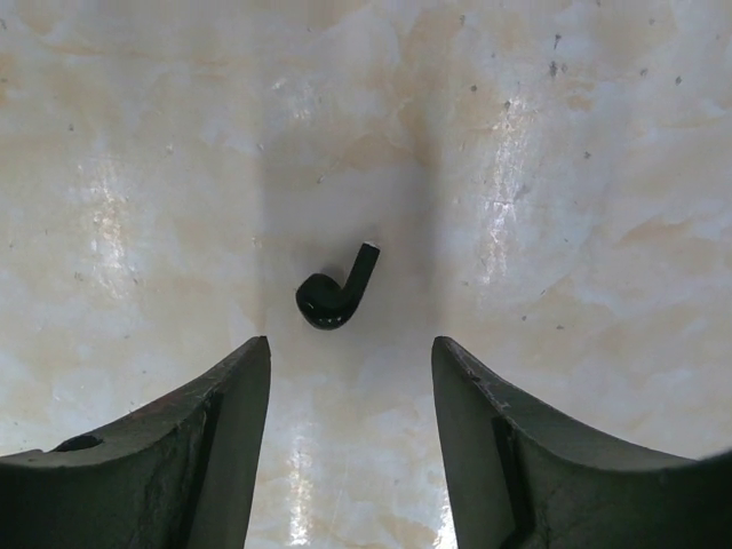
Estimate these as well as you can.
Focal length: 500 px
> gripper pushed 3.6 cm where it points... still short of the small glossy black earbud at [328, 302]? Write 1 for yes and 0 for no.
0
